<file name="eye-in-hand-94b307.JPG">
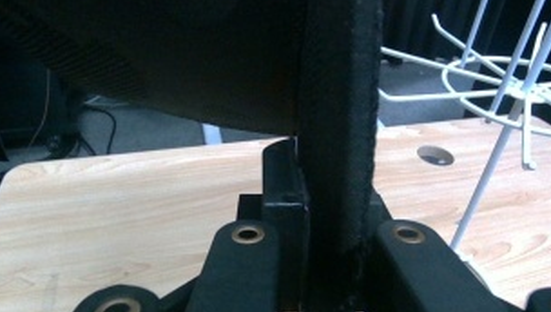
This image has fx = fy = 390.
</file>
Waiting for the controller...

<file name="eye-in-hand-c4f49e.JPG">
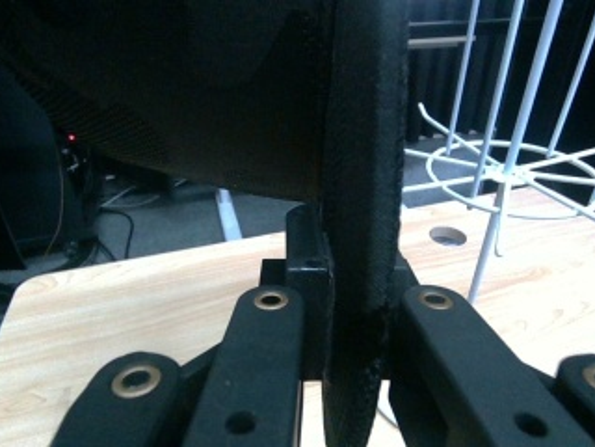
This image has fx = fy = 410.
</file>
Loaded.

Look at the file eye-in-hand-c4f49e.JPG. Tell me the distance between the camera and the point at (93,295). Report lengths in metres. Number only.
0.457
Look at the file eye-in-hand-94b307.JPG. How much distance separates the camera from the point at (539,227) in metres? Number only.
0.442
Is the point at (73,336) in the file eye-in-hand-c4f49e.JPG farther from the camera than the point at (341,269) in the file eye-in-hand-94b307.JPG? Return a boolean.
true
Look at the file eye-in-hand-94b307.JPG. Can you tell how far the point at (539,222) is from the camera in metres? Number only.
0.449
